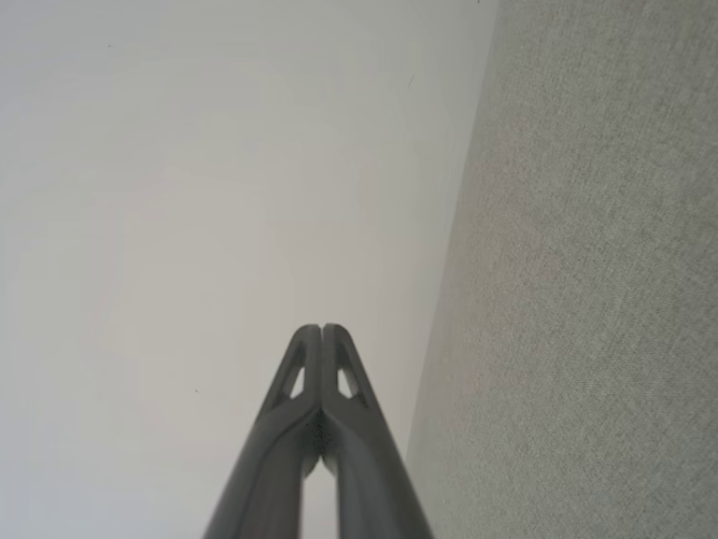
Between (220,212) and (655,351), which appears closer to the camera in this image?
(655,351)

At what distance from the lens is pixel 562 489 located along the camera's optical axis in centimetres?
23.5

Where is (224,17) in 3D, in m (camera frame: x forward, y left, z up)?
(0.451, 0.137, 0.258)

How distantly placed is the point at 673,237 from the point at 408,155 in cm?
39.1

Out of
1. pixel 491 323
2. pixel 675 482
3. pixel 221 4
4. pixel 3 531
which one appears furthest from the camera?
pixel 3 531

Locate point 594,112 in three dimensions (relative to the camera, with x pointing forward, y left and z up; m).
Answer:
(0.211, -0.104, 0.070)

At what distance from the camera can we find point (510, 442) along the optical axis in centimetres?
28.7

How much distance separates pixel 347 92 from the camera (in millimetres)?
500

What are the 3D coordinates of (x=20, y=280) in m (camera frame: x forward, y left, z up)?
(0.505, 0.398, -0.014)

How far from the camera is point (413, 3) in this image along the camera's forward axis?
0.475 meters

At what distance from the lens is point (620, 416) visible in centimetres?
19.6

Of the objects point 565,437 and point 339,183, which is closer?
point 565,437

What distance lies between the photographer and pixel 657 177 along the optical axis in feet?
0.576

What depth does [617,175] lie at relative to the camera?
0.196m

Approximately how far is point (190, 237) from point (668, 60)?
1.574 ft

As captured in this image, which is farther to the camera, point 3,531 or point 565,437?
point 3,531

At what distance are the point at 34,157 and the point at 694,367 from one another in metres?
0.569

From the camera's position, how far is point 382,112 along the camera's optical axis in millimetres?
514

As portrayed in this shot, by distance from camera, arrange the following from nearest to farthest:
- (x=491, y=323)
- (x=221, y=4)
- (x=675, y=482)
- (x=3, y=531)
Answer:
(x=675, y=482), (x=491, y=323), (x=221, y=4), (x=3, y=531)

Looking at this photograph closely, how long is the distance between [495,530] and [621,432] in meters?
0.154

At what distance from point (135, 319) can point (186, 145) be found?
231 mm

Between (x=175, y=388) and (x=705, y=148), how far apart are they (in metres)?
0.618

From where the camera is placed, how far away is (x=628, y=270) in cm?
19.1
